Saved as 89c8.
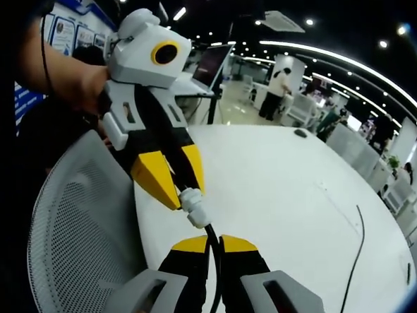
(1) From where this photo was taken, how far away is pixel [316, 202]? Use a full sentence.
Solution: The z-distance from the camera to pixel [316, 202] is 37.5 centimetres.
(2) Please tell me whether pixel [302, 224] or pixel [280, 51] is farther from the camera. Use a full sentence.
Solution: Looking at pixel [302, 224] and pixel [280, 51], the one further back is pixel [280, 51].
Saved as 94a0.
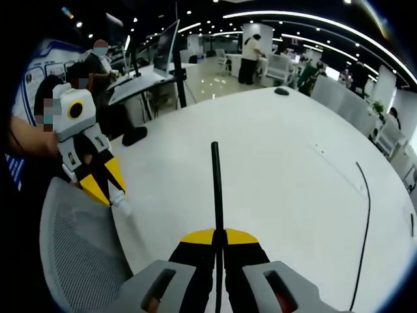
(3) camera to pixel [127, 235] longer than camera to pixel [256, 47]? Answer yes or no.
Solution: no
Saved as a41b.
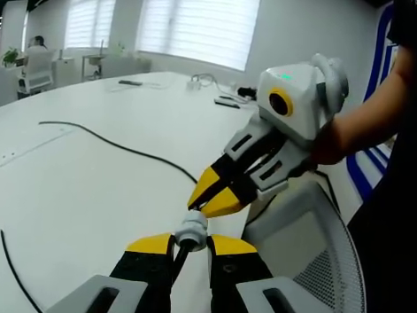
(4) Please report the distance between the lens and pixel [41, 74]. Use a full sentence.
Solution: In camera coordinates, pixel [41, 74] has a depth of 182.9 centimetres.
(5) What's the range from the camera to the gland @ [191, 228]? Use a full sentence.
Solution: The distance from the camera to the gland @ [191, 228] is 11.8 centimetres.
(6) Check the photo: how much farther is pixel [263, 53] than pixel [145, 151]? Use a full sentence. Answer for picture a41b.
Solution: The range offset of pixel [263, 53] beyond pixel [145, 151] is 158.6 centimetres.
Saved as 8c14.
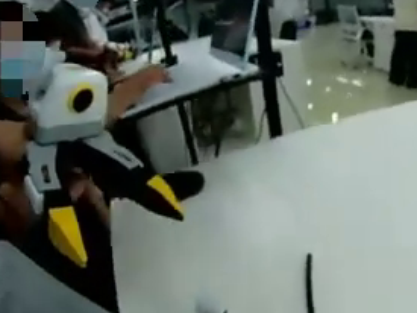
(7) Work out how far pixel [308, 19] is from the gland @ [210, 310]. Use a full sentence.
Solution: In the real scene, pixel [308, 19] and the gland @ [210, 310] are separated by 595.4 centimetres, point to point.
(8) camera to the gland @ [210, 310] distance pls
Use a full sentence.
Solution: The gland @ [210, 310] sits 30.9 centimetres from the camera.
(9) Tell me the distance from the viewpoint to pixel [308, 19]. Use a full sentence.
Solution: From the viewpoint of this photo, pixel [308, 19] is 533.4 centimetres away.
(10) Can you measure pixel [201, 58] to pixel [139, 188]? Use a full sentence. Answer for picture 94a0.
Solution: The straight-line distance between pixel [201, 58] and pixel [139, 188] is 573.8 centimetres.
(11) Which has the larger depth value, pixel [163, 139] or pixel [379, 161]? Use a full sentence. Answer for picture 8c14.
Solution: From the camera's viewpoint, the farther of pixel [163, 139] and pixel [379, 161] is pixel [163, 139].
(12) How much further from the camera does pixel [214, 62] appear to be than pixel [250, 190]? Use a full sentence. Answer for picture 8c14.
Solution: Subtracting the depth of pixel [250, 190] from that of pixel [214, 62] gives 24.6 centimetres.
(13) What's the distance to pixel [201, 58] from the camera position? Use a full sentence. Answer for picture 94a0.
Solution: The depth of pixel [201, 58] is 426.6 centimetres.
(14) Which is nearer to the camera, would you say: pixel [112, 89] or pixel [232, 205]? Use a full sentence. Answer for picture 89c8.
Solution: Of pixel [232, 205] and pixel [112, 89], the one nearer the lens is pixel [112, 89].
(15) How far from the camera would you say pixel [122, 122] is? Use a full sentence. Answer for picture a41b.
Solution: Pixel [122, 122] sits 62.5 centimetres from the camera.
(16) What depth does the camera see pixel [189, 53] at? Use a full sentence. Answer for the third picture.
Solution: The depth at pixel [189, 53] is 241.6 centimetres.
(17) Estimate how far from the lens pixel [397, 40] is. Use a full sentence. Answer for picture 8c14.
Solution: Pixel [397, 40] appears at a camera distance of 301.0 centimetres.
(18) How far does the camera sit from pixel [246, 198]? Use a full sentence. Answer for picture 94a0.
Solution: The depth of pixel [246, 198] is 27.3 centimetres.
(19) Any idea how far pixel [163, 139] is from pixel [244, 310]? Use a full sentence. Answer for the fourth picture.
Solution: The actual distance between pixel [163, 139] and pixel [244, 310] is close to 152.9 centimetres.
